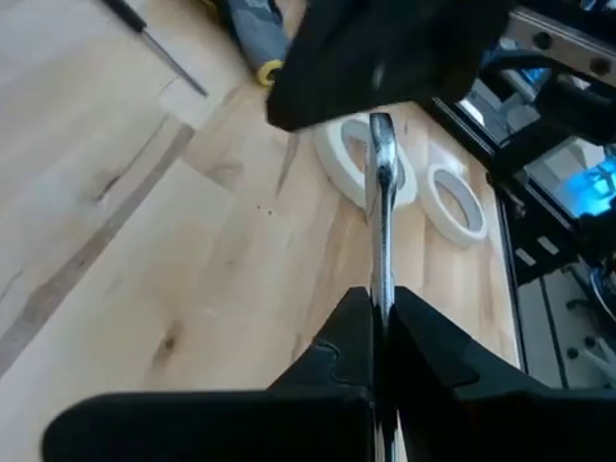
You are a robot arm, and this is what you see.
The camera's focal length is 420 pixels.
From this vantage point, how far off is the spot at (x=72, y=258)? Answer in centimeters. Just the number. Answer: 20.2
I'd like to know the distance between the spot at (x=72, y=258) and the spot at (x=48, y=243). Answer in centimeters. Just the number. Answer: 1.2
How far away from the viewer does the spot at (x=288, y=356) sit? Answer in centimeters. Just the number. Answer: 24.3
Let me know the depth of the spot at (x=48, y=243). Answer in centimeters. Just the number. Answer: 19.9
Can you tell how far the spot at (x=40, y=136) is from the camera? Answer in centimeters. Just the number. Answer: 22.4
